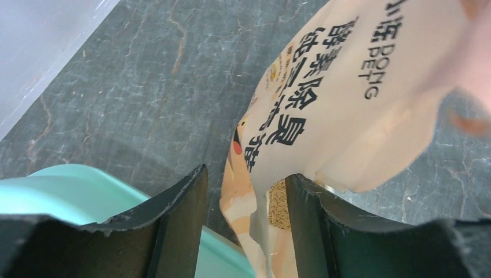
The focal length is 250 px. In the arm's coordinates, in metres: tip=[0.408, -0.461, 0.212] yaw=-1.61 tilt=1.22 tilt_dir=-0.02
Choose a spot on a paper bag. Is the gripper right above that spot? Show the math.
Paper bag: at (336, 124)
Where the gripper would land: (247, 175)
Gap right in the image ~ 0.047 m
Gap up in the image ~ 0.017 m
Image right, in the arm's axes = (cos(yaw), sin(yaw)) = (cos(-1.61), sin(-1.61)) = (-0.039, -0.999)
Image up, in the arm's axes = (-sin(yaw), cos(yaw)) = (0.999, -0.039)
Move = gap right * image right + gap up * image up = 0.047 * (-0.039, -0.999) + 0.017 * (0.999, -0.039) = (0.015, -0.048) m
Goal = tip + move = (0.408, -0.461) + (0.015, -0.048) = (0.423, -0.509) m
Distance to move = sqrt(0.015**2 + (-0.048)**2) = 0.050 m
Lined up (within 0.02 m)? 0.050 >= 0.02, so no
